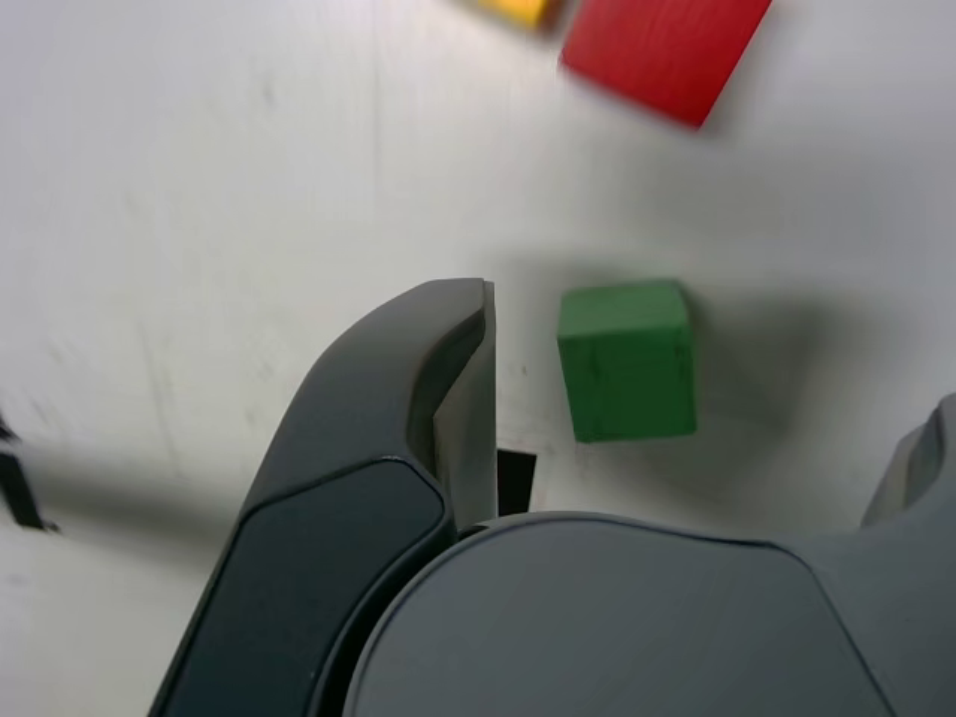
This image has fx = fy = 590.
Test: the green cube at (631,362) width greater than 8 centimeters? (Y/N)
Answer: N
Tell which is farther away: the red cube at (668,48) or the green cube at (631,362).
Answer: The green cube
